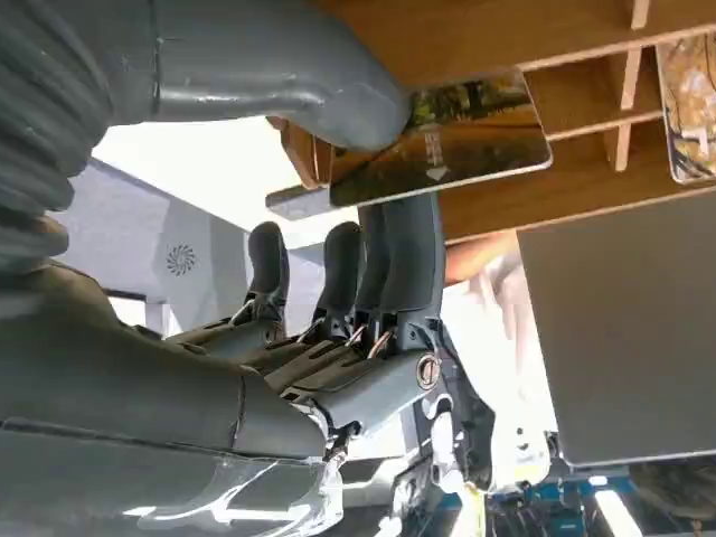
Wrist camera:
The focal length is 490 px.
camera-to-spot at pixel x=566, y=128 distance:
14.4 centimeters
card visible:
true
